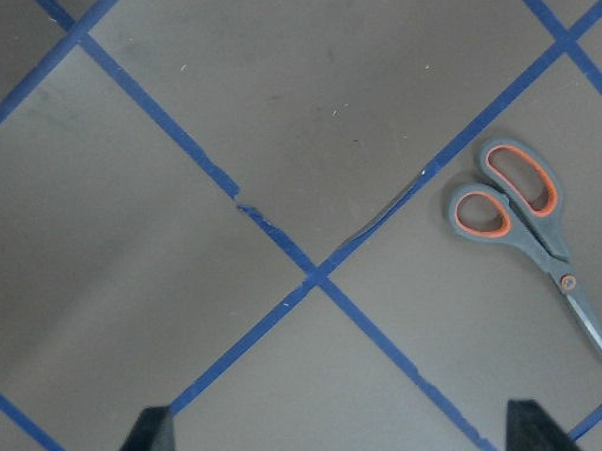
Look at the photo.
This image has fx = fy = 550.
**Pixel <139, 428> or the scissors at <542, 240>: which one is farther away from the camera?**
the scissors at <542, 240>

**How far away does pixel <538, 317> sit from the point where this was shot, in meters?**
0.414 m

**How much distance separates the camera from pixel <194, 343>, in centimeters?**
40.9 cm

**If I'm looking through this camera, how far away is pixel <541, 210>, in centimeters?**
39.7 cm

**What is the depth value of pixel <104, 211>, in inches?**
15.3 in

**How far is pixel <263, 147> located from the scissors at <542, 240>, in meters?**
0.212 m

